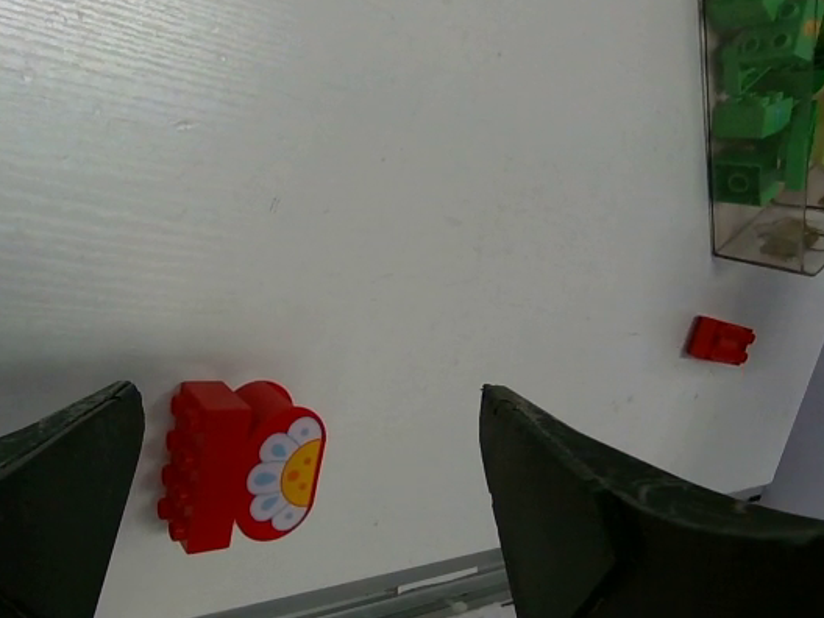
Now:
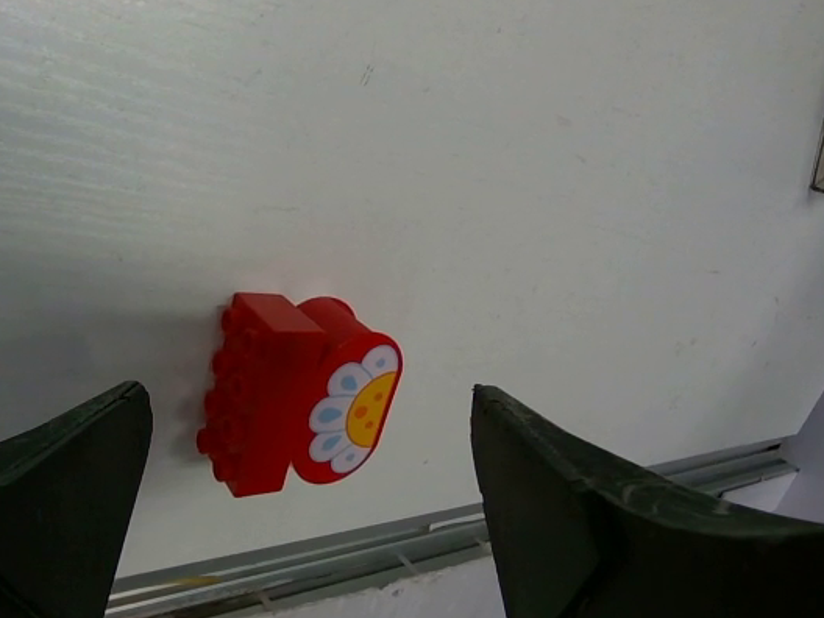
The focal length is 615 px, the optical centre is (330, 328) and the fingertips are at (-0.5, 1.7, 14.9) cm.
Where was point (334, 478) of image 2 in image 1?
[276, 535]
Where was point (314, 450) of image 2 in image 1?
[254, 510]
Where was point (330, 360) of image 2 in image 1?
[259, 431]
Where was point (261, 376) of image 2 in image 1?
[200, 448]
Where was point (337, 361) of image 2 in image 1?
[266, 432]
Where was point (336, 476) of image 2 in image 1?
[278, 534]
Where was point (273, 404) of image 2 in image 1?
[213, 471]
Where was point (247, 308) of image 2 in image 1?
[190, 393]
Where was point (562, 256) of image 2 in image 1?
[475, 332]
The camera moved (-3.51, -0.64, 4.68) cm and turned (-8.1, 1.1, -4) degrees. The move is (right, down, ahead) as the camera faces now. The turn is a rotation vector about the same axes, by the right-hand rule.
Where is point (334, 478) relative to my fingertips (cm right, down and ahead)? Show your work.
In image 1: (276, 535)
Lens distortion: small
With the camera's turn undone = (276, 535) rotated by (8.1, -1.1, 4) degrees = (255, 438)
Shift in x = 255 − 334 = -79 px
Pixels from centre = 255 − 330 = -75 px
Depth = (focal length × move right − pixels from centre × move ahead) / shift = (615 × (-3.51) − (-75) × 4.68) / (-79) = (-2158.65 − (-351)) / (-79) = -1807.65 / (-79) = 22.9 cm
Right of the camera = (x − centre x) × depth / focal length = (334 − 330) × 22.9 / 615 = 0.1 cm
Down from the camera = (y − centre y) × depth / focal length = (478 − 328) × 22.9 / 615 = 5.6 cm
Offset = (right, down, depth) − fingertips = (0.1, 5.6, 22.9) − (-0.5, 1.7, 14.9) = (0.6, 3.9, 8.0) cm
If I closed now, would that point be between the fingertips? no
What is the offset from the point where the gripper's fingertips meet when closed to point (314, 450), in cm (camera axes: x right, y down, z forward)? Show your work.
In image 1: (254, 510)
Lens distortion: small
With the camera's turn undone = (254, 510) rotated by (8.1, -1.1, 4) degrees = (235, 413)
Shift in x = 235 − 314 = -79 px
Pixels from centre = 235 − 330 = -95 px
Depth = (focal length × move right − pixels from centre × move ahead) / shift = (615 × (-3.51) − (-95) × 4.68) / (-79) = (-2158.65 − (-444.6)) / (-79) = -1714.05 / (-79) = 21.7 cm
Right of the camera = (x − centre x) × depth / focal length = (314 − 330) × 21.7 / 615 = -0.6 cm
Down from the camera = (y − centre y) × depth / focal length = (450 − 328) × 21.7 / 615 = 4.3 cm
Offset = (right, down, depth) − fingertips = (-0.6, 4.3, 21.7) − (-0.5, 1.7, 14.9) = (-0.1, 2.6, 6.8) cm
If I closed now, would that point be between the fingertips? no
